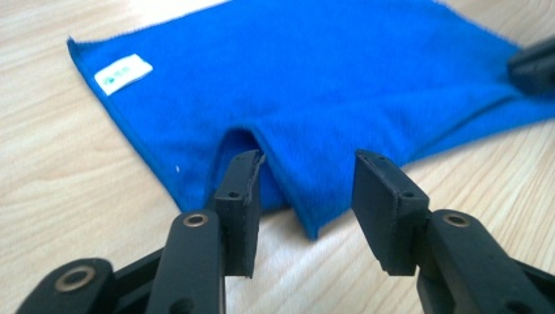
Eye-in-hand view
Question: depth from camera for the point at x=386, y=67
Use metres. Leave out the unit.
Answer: 0.217

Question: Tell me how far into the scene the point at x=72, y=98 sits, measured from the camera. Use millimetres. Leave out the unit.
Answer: 184

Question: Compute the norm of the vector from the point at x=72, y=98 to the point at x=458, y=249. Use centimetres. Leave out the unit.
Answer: 22.0

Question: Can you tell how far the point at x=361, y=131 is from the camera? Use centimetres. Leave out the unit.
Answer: 16.7

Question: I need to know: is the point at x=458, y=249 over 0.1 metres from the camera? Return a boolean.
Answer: False

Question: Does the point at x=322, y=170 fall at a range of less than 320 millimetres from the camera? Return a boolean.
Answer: True

